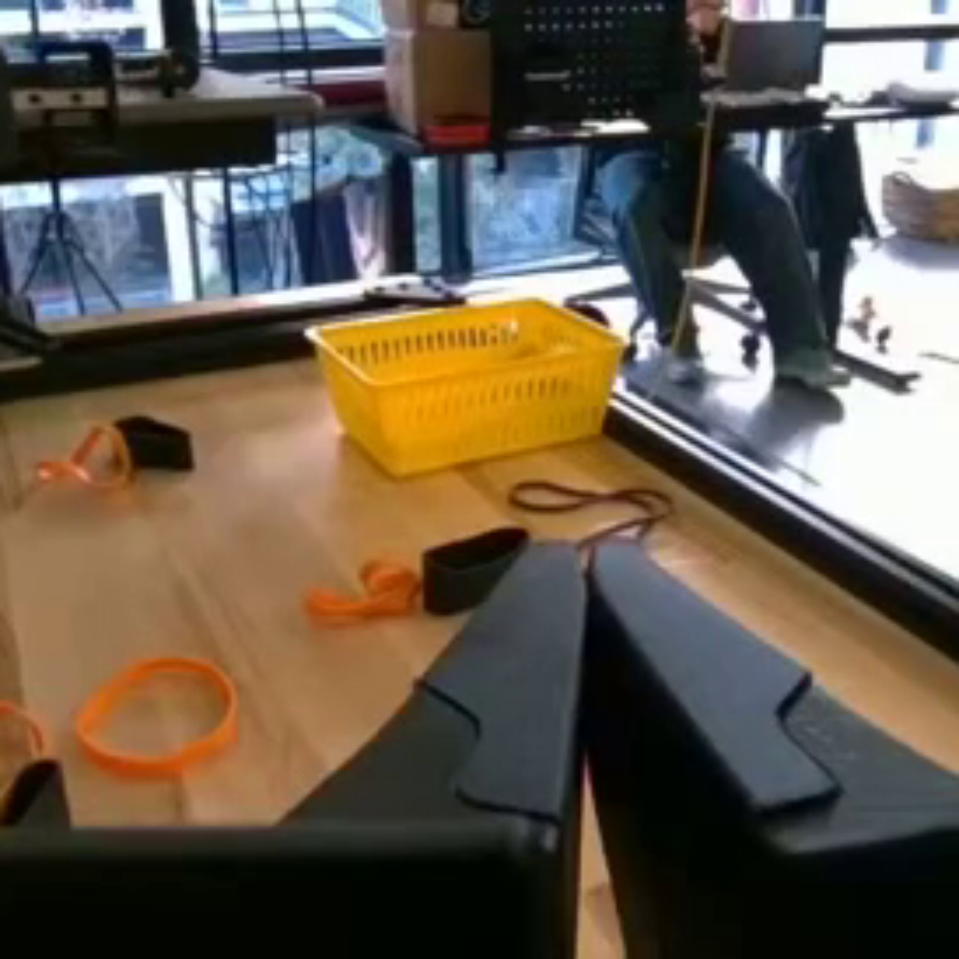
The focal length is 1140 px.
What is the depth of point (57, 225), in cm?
276.0
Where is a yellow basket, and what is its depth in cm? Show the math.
Location: (474, 379)
Edges: (337, 405), (618, 362)
Size in pixels = √((618 − 337)² + (405 − 362)²) = 284 px
Real size ≈ 15.3 cm
Distance from the camera = focal length × real size ÷ size in pixels = 1140 × 15.3 ÷ 284 = 61.4 cm
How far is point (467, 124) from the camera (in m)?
2.430
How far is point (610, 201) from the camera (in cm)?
315.4
